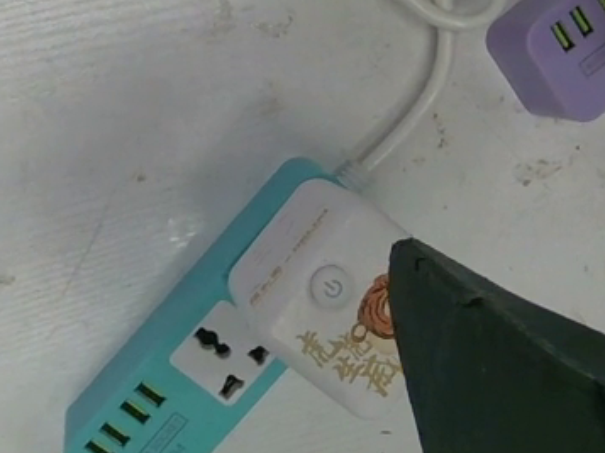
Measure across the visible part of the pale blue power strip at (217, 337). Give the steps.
Physical size ≈ 5.5 cm
Edge pixels: (169, 295), (271, 385)
Size in pixels = √((271 - 169)² + (385 - 295)²) = 136 px
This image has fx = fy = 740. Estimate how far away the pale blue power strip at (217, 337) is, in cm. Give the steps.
Depth = focal length · physical size / size in pixels = 740 · 5.5 / 136 = 29.9 cm
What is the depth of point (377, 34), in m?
0.31
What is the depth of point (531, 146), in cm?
32.5
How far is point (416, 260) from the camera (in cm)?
13.1
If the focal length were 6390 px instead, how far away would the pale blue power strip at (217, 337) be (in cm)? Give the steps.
Depth = focal length · physical size / size in pixels = 6390 · 5.5 / 136 = 258.4 cm
